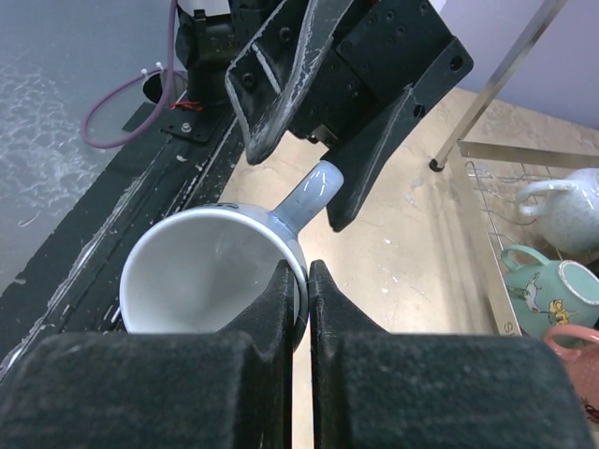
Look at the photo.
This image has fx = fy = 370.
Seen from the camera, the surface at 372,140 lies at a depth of 18.6 cm.
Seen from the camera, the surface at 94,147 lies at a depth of 47.8 cm.
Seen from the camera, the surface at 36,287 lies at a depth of 36.8 cm.
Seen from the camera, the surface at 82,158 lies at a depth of 46.8 cm.
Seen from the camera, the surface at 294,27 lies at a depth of 18.3 cm.
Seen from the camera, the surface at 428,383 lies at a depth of 3.2 cm.
